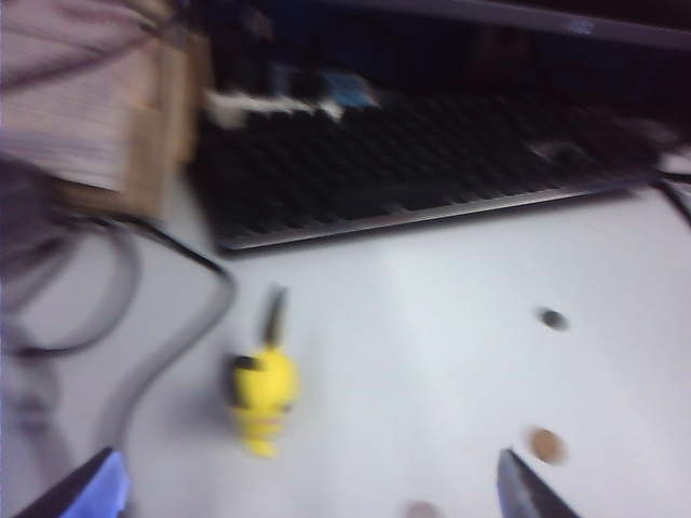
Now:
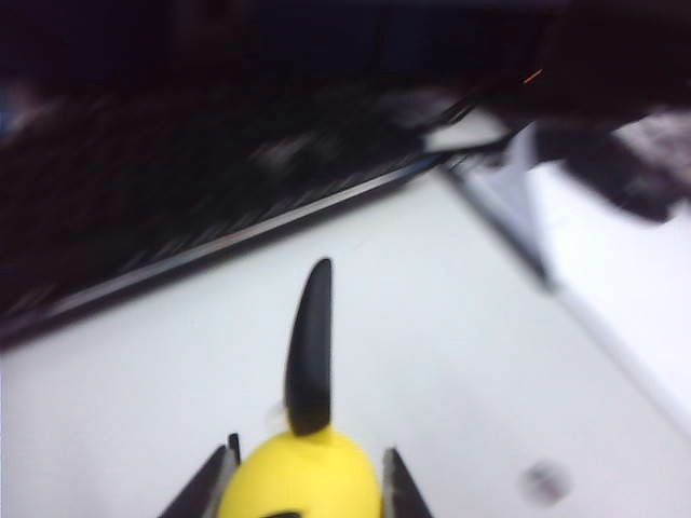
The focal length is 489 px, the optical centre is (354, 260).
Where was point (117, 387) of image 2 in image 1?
[437, 271]
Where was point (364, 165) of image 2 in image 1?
[607, 167]
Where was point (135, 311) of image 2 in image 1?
[441, 232]
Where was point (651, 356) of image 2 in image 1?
out of view
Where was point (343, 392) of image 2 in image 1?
[581, 315]
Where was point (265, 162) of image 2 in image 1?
[533, 151]
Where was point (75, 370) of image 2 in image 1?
[413, 256]
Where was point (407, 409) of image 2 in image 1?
[628, 337]
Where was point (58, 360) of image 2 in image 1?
[403, 248]
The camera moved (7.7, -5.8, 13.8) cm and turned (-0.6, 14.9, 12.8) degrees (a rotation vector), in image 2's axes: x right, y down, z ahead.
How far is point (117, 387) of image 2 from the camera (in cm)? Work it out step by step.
Same point in image 1: (437, 271)
Lens distortion: small
Corrected for the turn = (437, 271) rotated by (0.6, -14.9, -12.8) degrees = (310, 261)
Disparity in x = 310 - 117 = 193 px
Pixels from centre = 310 - 354 = -44 px
Depth = (focal length * move right - pixels from centre * move ahead) / disparity = (489 * 7.7 - (-44) * 13.8) / 193 = (3765.3 - (-607.2)) / 193 = 4372.5 / 193 = 22.7 cm
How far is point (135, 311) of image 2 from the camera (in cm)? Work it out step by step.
Same point in image 1: (441, 232)
Lens distortion: small
Corrected for the turn = (441, 232) rotated by (0.6, -14.9, -12.8) degrees = (305, 223)
Disparity in x = 305 - 135 = 170 px
Pixels from centre = 305 - 354 = -49 px
Depth = (focal length * move right - pixels from centre * move ahead) / disparity = (489 * 7.7 - (-49) * 13.8) / 170 = (3765.3 - (-676.2)) / 170 = 4441.5 / 170 = 26.1 cm
